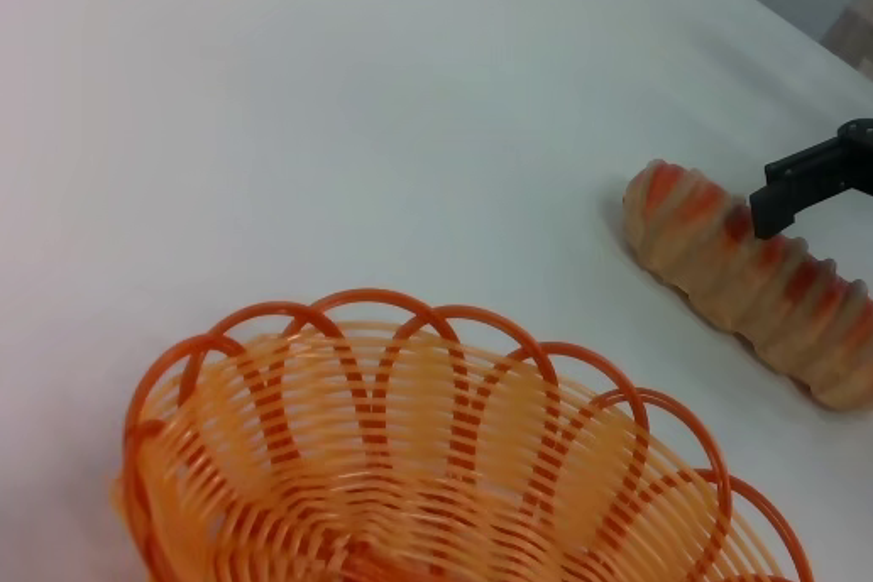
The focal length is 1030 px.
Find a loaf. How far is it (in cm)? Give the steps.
Position in the image: (770, 286)
Edge pixels: (734, 334), (802, 241)
Size in pixels = √((802 − 734)² + (334 − 241)²) = 115 px
Actual size ≈ 4.6 cm
Depth = focal length × actual size ÷ size in pixels = 1030 × 4.6 ÷ 115 = 41.2 cm
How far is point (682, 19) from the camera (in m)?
0.678
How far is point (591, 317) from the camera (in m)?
0.391
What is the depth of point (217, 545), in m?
0.237
